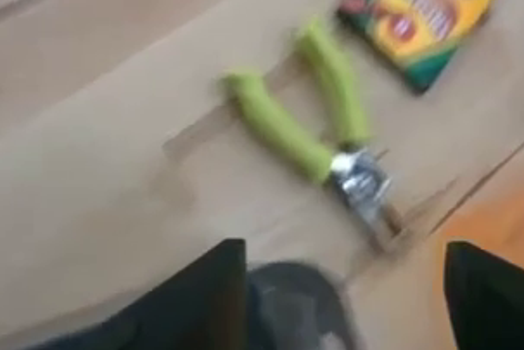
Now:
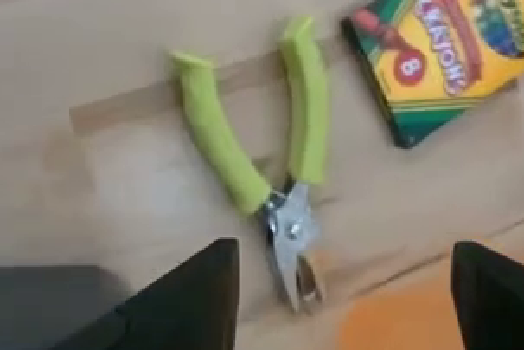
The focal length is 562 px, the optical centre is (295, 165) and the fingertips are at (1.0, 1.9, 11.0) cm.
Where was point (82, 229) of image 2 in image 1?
[196, 236]
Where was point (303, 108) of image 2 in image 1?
[334, 86]
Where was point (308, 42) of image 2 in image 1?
[320, 33]
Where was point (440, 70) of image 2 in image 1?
[425, 22]
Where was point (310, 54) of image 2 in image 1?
[324, 42]
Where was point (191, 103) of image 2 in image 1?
[254, 107]
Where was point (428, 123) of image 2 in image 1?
[433, 67]
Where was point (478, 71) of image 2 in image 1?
[455, 13]
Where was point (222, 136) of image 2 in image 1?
[285, 126]
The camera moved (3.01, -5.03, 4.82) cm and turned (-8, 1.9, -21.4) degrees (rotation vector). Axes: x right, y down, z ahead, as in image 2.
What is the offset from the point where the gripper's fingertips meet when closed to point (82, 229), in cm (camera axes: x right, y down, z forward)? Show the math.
Same point in image 1: (196, 236)
Lens distortion: small
Corrected for the turn = (196, 236) rotated by (8, -1.9, 21.4) degrees = (173, 115)
Parallax in y = 115 - 229 = -114 px
Pixels from centre = 115 - 165 = -50 px
Depth = (focal length * move down - pixels from centre * move ahead) / parallax = (562 * (-5.03) - (-50) * 4.82) / (-114) = (-2826.86 - (-241)) / (-114) = -2585.86 / (-114) = 22.7 cm
Right of the camera = (x - centre x) * depth / focal length = (82 - 295) * 22.7 / 562 = -8.6 cm
Down from the camera = (y - centre y) * depth / focal length = (229 - 165) * 22.7 / 562 = 2.6 cm
Offset = (right, down, depth) - fingertips = (-8.6, 2.6, 22.7) - (1.0, 1.9, 11.0) = (-9.6, 0.7, 11.7) cm
Between the fingers? no
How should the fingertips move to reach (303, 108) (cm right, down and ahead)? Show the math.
Same point in image 1: (334, 86)
Lens distortion: small
Corrected for the turn = (334, 86) rotated by (8, -1.9, 21.4) degrees = (358, 23)
Parallax in y = 23 - 108 = -85 px
Pixels from centre = 23 - 165 = -142 px
Depth = (focal length * move down - pixels from centre * move ahead) / parallax = (562 * (-5.03) - (-142) * 4.82) / (-85) = (-2826.86 - (-684.44)) / (-85) = -2142.42 / (-85) = 25.2 cm
Right of the camera = (x - centre x) * depth / focal length = (303 - 295) * 25.2 / 562 = 0.4 cm
Down from the camera = (y - centre y) * depth / focal length = (108 - 165) * 25.2 / 562 = -2.6 cm
Offset = (right, down, depth) - fingertips = (0.4, -2.6, 25.2) - (1.0, 1.9, 11.0) = (-0.6, -4.5, 14.2) cm
Between the fingers? no
